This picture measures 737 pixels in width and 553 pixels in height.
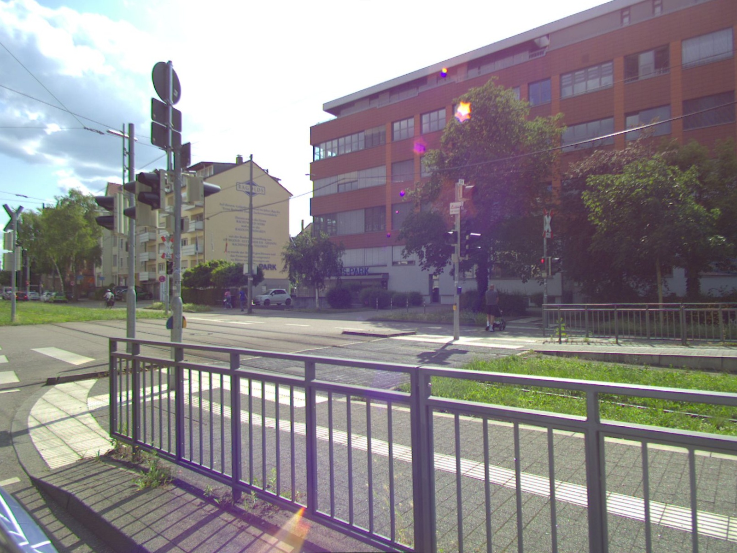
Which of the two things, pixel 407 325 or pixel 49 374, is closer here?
pixel 49 374

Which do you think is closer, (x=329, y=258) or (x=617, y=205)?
(x=617, y=205)

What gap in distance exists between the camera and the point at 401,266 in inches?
1846

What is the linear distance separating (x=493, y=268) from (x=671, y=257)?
344 inches

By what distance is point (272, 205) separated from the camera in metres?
62.6

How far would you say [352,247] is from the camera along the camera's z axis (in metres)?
51.0

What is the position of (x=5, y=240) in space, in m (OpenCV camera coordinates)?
(-16.34, -1.57, 20.67)

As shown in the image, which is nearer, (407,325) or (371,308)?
(407,325)

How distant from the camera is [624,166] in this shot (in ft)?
70.2

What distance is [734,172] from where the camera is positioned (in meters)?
19.8

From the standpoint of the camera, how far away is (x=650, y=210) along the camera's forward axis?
17635 millimetres

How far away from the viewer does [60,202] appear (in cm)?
6199

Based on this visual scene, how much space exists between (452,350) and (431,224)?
18724 mm

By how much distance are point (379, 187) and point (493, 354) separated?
39.8 m

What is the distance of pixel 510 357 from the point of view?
387 inches

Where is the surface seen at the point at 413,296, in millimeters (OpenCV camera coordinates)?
(3835, 1623, 39072)

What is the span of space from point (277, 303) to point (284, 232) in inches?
965

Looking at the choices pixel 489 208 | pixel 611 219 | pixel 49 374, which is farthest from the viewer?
pixel 489 208

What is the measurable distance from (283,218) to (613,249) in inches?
1995

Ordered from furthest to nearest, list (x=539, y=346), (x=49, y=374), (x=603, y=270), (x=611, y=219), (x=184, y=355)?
(x=603, y=270), (x=611, y=219), (x=539, y=346), (x=184, y=355), (x=49, y=374)

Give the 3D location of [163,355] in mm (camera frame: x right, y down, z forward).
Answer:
(-4787, 1788, 10726)

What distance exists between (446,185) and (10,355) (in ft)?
72.7

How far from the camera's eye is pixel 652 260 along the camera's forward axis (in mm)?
18544
